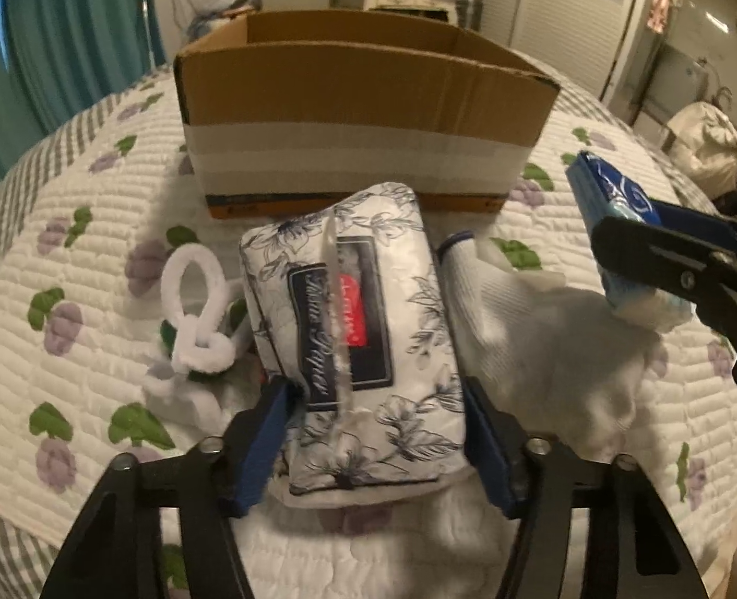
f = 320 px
Q1. what depth is the flower-printed tissue pack at [353, 326] at
a) 0.102 metres b) 0.048 metres
A1. a)

Q2. the depth at the white glove at [486, 284]?
a) 0.044 metres b) 0.065 metres c) 0.138 metres d) 0.095 metres
A2. c)

Q3. Guess how far the spot at pixel [477, 74] is from the lens.
a) 0.127 metres b) 0.232 metres
A3. a)

Q4. How far away from the viewer does the cardboard box at [355, 101] sit?
a) 0.037 metres b) 0.020 metres c) 0.071 metres d) 0.134 metres
A4. d)

Q5. camera to the spot at pixel [205, 171] distance pls
a) 0.299 metres b) 0.577 metres c) 1.112 metres d) 0.155 metres
A5. d)

Q6. whether the spot at pixel [332, 502] is farther from the viewer than the spot at pixel [285, 74]
a) No b) Yes
A6. a)

Q7. Out of the spot at pixel [498, 278] and the spot at pixel [264, 423], which one is the farther away?
a) the spot at pixel [498, 278] b) the spot at pixel [264, 423]
A7. a)

Q8. Estimate the distance from the camera to the spot at pixel [238, 400].
a) 0.039 metres b) 0.061 metres c) 0.149 metres d) 0.095 metres
A8. c)

